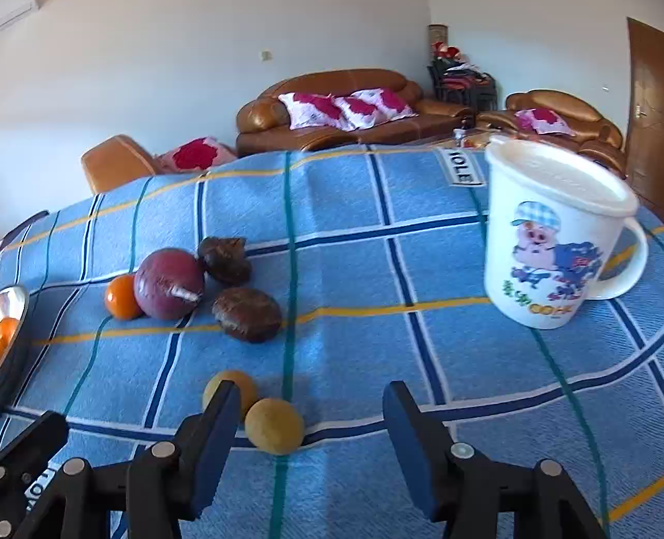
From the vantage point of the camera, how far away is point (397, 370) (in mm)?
159

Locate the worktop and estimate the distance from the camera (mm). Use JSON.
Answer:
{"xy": [410, 363], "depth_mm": 162}

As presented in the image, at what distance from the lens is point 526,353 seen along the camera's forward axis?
0.158m

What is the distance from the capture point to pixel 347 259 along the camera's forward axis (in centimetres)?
24.5

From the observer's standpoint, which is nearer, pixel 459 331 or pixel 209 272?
pixel 459 331

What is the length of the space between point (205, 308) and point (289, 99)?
2392 mm

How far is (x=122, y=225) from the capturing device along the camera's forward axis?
0.274 metres

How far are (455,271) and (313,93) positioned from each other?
263.1cm

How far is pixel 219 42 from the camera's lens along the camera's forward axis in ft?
6.547

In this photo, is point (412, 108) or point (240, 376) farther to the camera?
point (412, 108)

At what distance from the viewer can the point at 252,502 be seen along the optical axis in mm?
106

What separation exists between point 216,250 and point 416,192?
0.162 m

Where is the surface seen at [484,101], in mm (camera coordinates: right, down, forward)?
(1790, -2001, 3048)

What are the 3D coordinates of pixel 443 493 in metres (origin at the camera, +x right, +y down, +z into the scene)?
(0.027, 0.050, 0.056)

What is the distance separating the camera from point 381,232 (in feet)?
0.831

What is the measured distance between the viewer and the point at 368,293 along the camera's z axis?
0.213 meters

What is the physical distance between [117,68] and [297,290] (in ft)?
8.358
